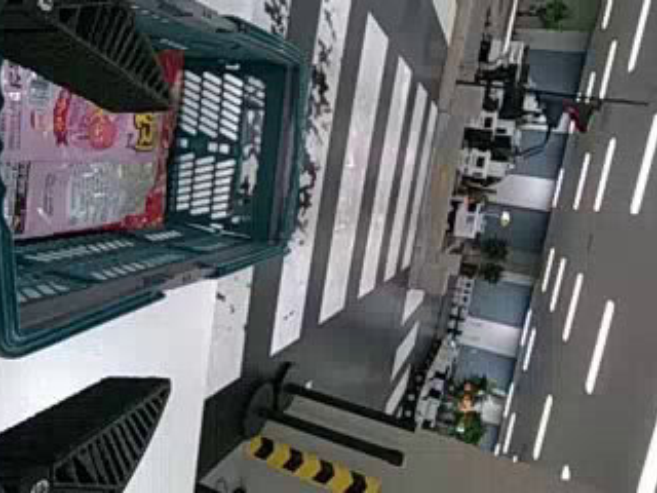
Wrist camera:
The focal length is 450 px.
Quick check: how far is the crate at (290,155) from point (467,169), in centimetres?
about 888.3 centimetres
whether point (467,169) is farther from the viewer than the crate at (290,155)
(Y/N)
Y
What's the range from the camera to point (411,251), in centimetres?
about 645.4 centimetres
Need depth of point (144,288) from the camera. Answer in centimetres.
about 30.2 centimetres
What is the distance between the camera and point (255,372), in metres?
about 2.550 metres
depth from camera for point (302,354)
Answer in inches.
about 125.2 inches
